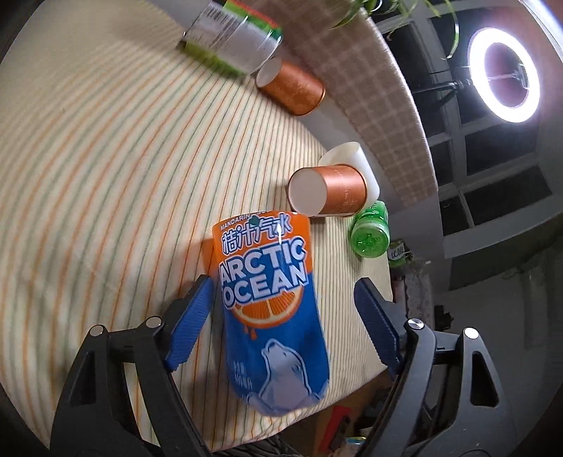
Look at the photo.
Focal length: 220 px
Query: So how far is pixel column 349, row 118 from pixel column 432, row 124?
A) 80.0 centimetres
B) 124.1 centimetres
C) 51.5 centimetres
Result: B)
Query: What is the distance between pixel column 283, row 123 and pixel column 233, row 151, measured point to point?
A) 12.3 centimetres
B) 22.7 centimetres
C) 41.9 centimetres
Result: A)
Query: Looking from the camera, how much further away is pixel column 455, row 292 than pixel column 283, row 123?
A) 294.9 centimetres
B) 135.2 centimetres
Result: B)
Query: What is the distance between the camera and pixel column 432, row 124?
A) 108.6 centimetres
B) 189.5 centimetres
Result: A)
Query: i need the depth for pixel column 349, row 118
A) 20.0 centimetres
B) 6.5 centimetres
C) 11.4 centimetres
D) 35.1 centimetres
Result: D)
